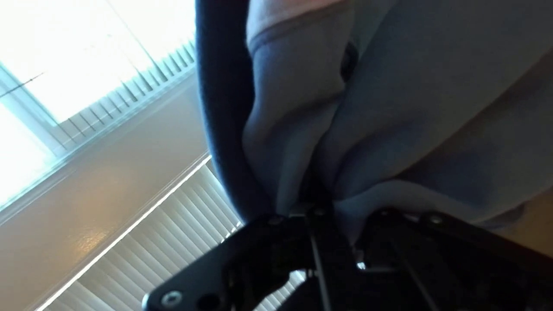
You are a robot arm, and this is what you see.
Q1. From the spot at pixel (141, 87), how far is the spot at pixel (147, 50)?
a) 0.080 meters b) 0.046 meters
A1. a

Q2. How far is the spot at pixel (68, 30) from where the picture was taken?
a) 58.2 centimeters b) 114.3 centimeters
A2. a

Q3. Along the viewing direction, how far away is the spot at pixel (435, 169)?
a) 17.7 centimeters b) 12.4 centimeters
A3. b

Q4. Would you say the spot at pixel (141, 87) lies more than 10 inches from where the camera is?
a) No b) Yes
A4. b

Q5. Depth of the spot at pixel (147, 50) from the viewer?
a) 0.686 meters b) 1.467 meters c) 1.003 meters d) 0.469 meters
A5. a

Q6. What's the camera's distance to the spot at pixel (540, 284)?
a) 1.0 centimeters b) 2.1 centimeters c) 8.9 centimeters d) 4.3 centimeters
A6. c

